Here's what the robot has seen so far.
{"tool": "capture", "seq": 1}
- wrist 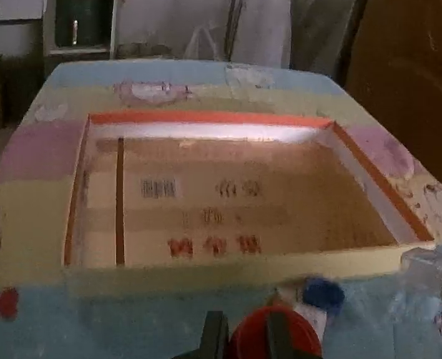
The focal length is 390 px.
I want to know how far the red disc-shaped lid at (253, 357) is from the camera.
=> It's roughly 10.9 centimeters from the lens.
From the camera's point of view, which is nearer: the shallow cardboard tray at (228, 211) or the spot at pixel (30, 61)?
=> The shallow cardboard tray at (228, 211) is closer to the camera.
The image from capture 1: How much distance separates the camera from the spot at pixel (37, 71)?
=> 172.1 centimeters from the camera.
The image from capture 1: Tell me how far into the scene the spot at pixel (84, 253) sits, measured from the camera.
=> 27.8 centimeters from the camera.
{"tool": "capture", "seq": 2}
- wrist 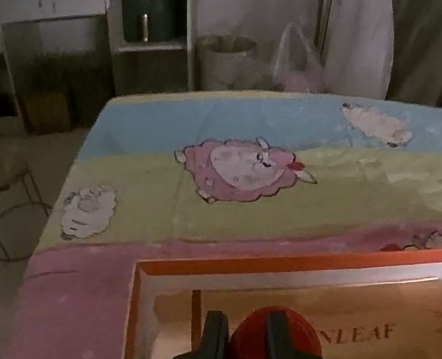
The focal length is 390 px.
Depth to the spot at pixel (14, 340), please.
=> Close to 21.9 centimeters.
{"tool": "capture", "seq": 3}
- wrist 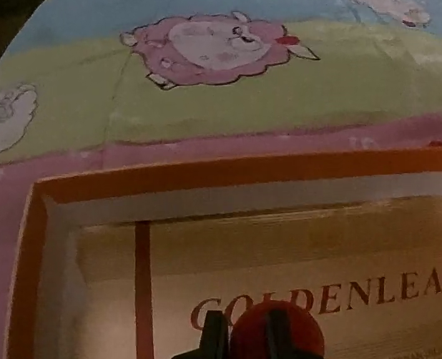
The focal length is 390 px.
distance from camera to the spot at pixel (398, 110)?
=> The depth is 21.1 centimeters.
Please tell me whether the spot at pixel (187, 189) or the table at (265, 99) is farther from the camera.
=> The table at (265, 99) is the farther one.
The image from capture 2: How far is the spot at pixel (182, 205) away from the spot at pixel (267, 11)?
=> Looks like 174.7 centimeters.
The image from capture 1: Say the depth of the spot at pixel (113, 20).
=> Depth: 159.0 centimeters.
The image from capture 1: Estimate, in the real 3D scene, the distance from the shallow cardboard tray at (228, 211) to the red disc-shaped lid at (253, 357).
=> My estimate is 23.2 centimeters.
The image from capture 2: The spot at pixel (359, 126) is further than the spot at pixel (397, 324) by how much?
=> That's about 21.9 centimeters.
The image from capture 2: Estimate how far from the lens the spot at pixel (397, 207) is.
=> It's 32.9 centimeters away.
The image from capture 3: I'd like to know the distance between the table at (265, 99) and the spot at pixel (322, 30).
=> Roughly 10.6 centimeters in a straight line.
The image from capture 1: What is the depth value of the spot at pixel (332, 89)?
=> Roughly 69.8 centimeters from the viewpoint.
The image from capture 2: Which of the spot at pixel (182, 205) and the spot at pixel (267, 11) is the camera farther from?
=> The more distant is the spot at pixel (267, 11).
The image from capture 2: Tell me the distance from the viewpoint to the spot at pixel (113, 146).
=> It's roughly 41.4 centimeters from the lens.
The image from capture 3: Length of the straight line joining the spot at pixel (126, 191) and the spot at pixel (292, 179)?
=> Best guess: 6.4 centimeters.
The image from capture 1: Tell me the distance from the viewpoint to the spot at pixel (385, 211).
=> 36.5 centimeters from the camera.
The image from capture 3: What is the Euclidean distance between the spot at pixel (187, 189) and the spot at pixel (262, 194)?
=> approx 3.0 centimeters
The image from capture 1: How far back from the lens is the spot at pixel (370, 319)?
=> The spot at pixel (370, 319) sits about 25.7 centimeters away.
